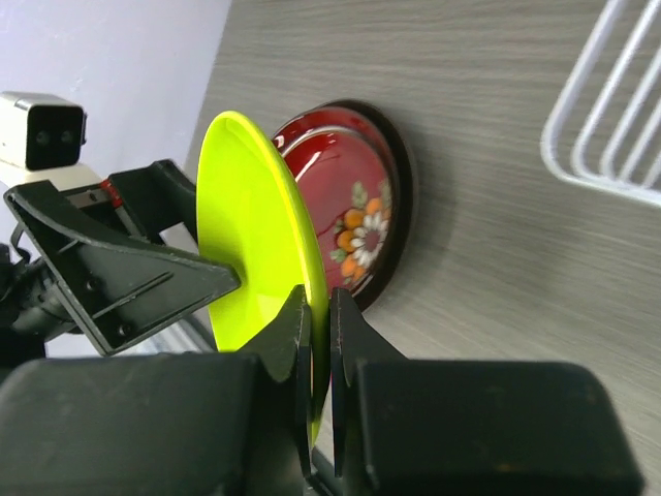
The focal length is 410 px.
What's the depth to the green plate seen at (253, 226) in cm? 20.1 centimeters.
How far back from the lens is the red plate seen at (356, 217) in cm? 35.8 centimeters.
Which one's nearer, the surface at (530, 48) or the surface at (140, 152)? The surface at (530, 48).
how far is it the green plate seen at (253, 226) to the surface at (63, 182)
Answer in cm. 14.4 centimeters.
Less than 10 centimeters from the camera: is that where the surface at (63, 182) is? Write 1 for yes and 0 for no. 0
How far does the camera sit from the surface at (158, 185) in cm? 30.3 centimeters.
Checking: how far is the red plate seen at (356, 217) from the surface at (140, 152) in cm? 44.2 centimeters.
